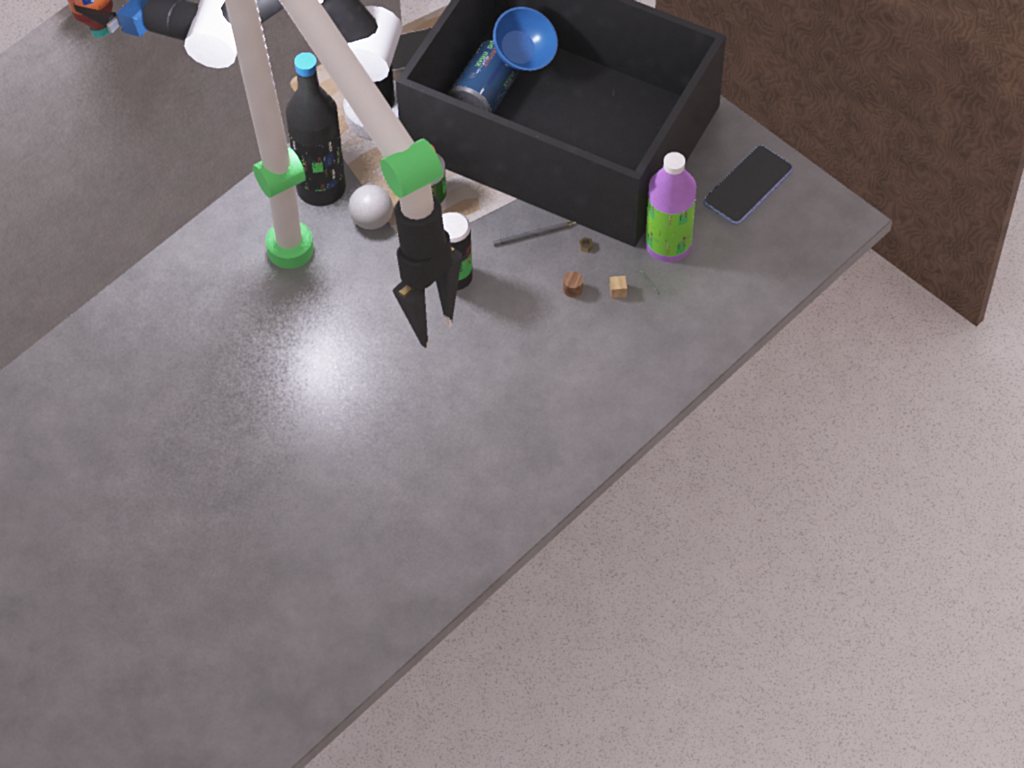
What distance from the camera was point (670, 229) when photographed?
12.301ft

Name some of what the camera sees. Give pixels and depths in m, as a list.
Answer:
- phone (748, 185): 3.884 m
- cylinder (572, 284): 3.770 m

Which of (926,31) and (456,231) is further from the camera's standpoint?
(926,31)

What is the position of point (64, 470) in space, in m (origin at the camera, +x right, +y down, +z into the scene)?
(-0.637, 0.123, 3.642)

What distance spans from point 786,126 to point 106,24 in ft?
4.367

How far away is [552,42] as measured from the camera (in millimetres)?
3934

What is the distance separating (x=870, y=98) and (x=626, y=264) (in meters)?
0.729

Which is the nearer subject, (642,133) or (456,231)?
(456,231)

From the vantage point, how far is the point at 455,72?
3.986 meters

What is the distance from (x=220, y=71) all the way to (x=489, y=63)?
1.980ft

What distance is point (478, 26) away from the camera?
3.999 m

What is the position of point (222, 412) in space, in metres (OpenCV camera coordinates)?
(-0.418, 0.041, 3.690)

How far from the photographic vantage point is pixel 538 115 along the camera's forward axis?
3963 millimetres

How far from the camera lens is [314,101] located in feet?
12.130

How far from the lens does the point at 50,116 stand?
4033mm

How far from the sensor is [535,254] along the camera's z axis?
3.831 metres

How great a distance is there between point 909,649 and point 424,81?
4.056ft

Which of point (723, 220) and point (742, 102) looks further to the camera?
point (742, 102)
